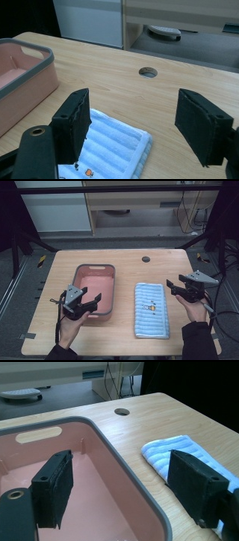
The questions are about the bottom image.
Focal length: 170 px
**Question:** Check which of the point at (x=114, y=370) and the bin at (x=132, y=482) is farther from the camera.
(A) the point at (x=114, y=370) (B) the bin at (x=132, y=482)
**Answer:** (A) the point at (x=114, y=370)

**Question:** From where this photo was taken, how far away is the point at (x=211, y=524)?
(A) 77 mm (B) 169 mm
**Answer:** (A) 77 mm

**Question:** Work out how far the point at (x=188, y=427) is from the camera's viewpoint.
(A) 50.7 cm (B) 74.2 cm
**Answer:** (A) 50.7 cm

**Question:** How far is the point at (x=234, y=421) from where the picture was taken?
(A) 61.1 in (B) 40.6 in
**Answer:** (B) 40.6 in

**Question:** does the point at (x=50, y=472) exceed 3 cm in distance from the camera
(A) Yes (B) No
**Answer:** (A) Yes

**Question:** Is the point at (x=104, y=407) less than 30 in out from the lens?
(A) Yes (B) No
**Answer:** (A) Yes

